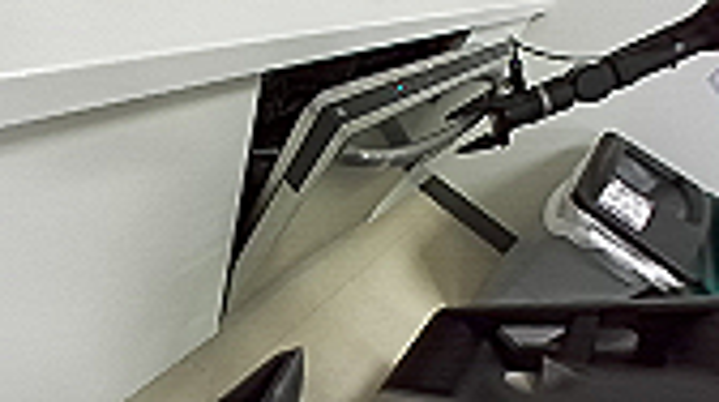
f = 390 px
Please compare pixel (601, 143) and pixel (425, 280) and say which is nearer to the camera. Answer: Pixel (601, 143).
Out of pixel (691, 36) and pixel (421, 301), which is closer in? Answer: Pixel (691, 36).
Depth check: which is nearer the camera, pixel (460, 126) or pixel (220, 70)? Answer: Pixel (220, 70).
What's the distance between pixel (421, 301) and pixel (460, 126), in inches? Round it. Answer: 32 inches.
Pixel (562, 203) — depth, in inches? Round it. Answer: 39 inches.
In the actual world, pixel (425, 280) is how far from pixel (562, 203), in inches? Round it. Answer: 24 inches.
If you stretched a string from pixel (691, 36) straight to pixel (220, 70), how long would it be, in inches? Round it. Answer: 28 inches.
